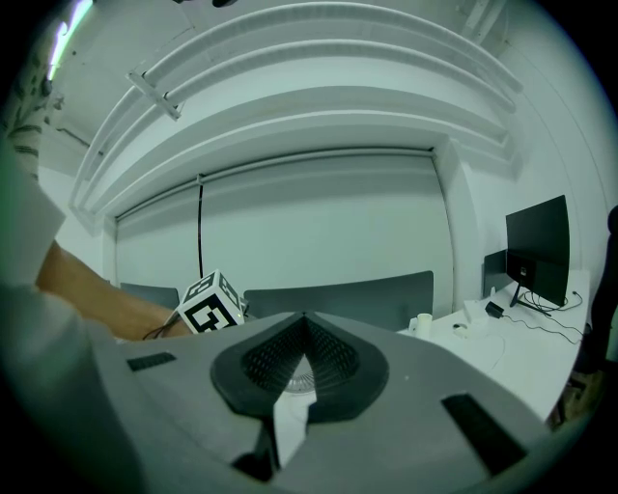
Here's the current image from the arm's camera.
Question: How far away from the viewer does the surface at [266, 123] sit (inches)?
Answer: about 27.2 in

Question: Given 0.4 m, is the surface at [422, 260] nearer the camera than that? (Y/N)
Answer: N

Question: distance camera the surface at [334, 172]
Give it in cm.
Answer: about 84.2 cm

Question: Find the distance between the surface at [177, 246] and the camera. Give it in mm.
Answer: about 909 mm

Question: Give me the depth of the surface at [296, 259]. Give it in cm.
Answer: about 82.1 cm

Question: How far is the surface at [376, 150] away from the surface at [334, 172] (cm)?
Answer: about 32.4 cm

